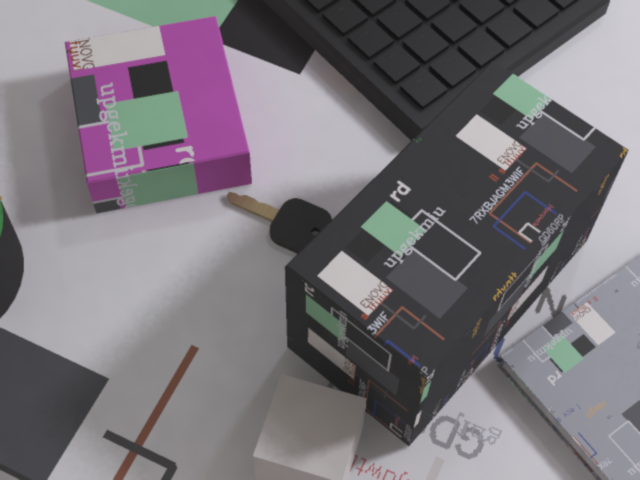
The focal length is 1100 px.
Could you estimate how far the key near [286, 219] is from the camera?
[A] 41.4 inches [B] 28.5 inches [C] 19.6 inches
C
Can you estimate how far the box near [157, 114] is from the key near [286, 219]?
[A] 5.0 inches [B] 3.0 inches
B
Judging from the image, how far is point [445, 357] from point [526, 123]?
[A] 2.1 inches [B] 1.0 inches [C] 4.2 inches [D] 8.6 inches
C
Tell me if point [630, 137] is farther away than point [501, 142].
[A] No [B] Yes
B
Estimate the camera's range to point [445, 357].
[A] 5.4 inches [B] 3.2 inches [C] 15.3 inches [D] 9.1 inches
C
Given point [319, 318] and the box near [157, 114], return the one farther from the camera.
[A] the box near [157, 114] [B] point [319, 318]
A
